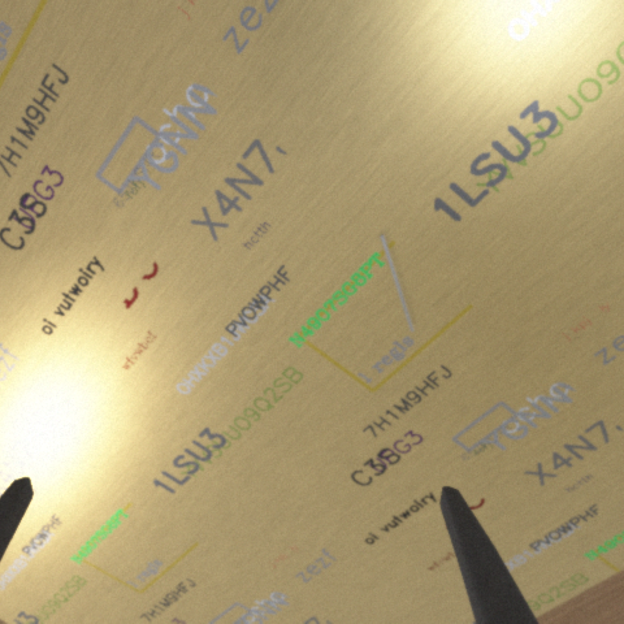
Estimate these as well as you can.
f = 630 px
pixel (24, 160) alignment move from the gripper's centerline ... left by 15.7 cm, then up by 0.6 cm
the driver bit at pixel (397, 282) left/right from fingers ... right by 9.0 cm
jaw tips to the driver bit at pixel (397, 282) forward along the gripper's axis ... 27.6 cm
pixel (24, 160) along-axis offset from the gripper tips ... 29.0 cm
